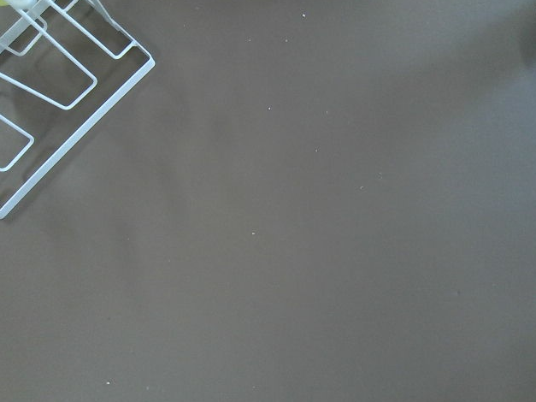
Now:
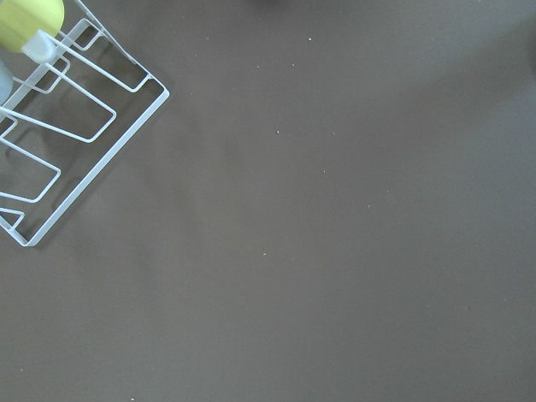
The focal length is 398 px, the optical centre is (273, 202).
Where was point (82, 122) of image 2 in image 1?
[59, 89]
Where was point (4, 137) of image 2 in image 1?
out of view
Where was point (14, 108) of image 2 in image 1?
out of view
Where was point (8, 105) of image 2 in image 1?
out of view
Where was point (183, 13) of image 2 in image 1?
out of view
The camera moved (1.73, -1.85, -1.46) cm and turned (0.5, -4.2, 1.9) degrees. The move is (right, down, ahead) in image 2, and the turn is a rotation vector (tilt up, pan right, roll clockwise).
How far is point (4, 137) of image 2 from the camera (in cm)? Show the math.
In image 1: out of view, so can't triangulate
Depth ≈ 44.9 cm
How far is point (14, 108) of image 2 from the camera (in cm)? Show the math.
In image 1: out of view, so can't triangulate
Depth ≈ 45.2 cm
